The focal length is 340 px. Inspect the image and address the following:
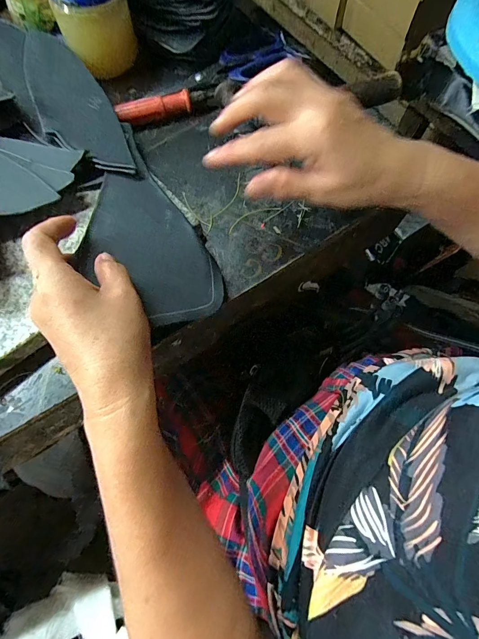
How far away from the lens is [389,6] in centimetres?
71.9

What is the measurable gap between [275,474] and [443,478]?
142 millimetres

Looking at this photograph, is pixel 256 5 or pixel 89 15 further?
pixel 256 5

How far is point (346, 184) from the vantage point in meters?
0.24

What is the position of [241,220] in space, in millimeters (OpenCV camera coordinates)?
(1, -93, 318)

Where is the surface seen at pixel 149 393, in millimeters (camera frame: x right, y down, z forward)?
(-56, 47, 213)

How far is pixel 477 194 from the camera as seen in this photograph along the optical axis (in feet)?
0.83

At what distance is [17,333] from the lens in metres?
0.26

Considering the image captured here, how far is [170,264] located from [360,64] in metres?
0.92

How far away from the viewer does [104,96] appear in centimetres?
34.4

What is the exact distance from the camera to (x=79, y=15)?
13.25 inches

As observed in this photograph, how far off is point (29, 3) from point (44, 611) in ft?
2.14

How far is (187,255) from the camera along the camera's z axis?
0.28 m

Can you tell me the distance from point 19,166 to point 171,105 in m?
0.16

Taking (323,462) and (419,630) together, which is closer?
(419,630)

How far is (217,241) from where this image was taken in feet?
1.02

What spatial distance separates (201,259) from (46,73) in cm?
26.5

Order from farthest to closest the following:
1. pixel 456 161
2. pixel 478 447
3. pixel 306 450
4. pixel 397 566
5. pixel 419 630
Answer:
pixel 306 450, pixel 456 161, pixel 478 447, pixel 397 566, pixel 419 630

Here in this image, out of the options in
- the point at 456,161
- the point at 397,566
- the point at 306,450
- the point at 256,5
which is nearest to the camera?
the point at 397,566

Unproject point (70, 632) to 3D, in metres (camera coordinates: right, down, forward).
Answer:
(-0.178, 0.330, 0.359)

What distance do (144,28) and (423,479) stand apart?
50.8cm

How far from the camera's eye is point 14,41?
0.36 m

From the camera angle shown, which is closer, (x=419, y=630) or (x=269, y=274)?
(x=419, y=630)
